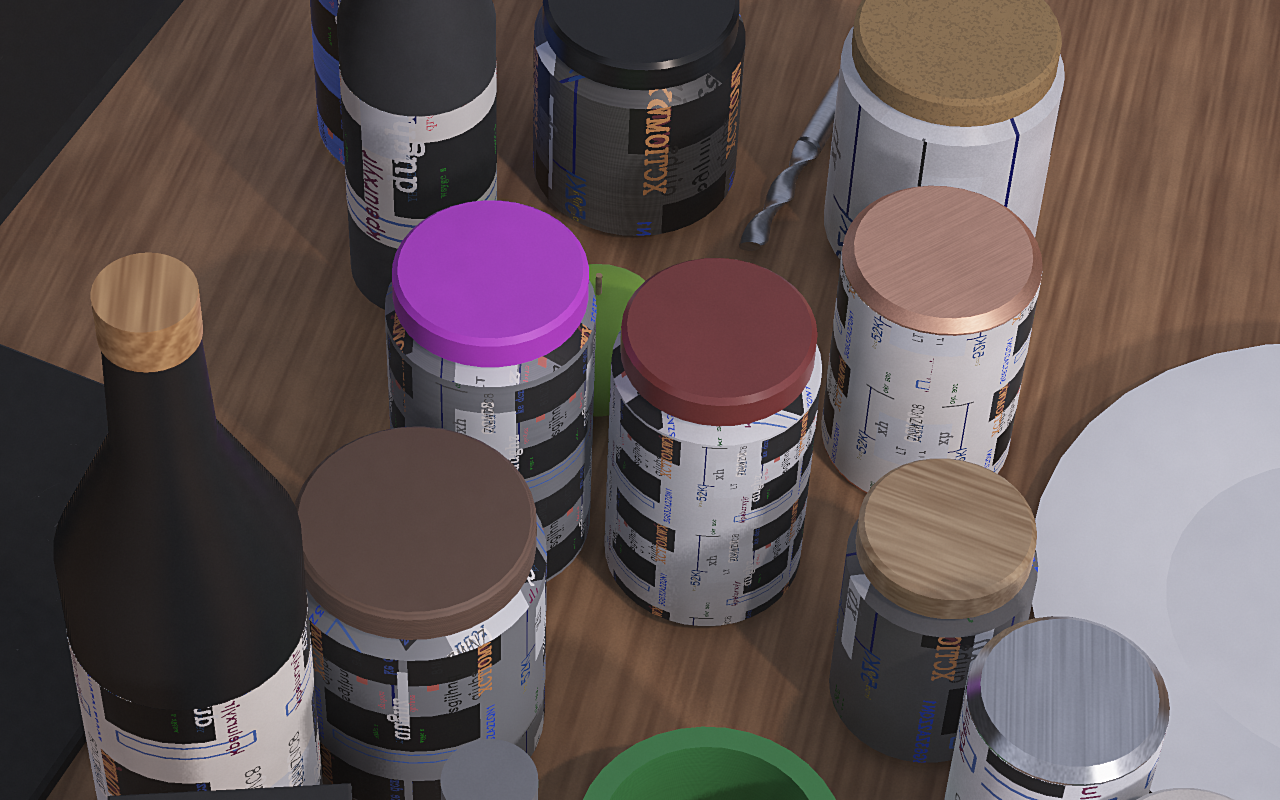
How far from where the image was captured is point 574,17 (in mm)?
1254

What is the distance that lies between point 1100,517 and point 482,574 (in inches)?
11.04

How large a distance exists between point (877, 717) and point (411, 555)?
189 millimetres

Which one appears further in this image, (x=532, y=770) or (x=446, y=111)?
(x=446, y=111)

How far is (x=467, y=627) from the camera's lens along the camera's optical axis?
3.451ft

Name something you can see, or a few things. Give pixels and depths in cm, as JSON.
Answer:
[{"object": "jar", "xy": [501, 350], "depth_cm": 108.5}]

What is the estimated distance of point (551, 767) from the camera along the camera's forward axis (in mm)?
1146

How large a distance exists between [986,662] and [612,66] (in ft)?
1.061

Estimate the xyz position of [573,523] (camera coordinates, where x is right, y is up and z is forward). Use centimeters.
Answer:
(-2.5, -4.6, 118.0)

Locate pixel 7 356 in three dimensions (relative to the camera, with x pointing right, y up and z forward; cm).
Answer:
(-24.9, 1.7, 125.0)

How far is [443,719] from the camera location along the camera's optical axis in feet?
3.547

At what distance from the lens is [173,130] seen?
1346 mm

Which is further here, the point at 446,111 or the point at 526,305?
the point at 446,111

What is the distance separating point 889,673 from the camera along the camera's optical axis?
1.111m

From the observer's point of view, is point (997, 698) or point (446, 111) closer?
point (997, 698)

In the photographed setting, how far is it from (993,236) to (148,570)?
1.238ft

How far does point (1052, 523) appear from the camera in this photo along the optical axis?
1.208 meters

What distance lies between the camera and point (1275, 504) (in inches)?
48.41
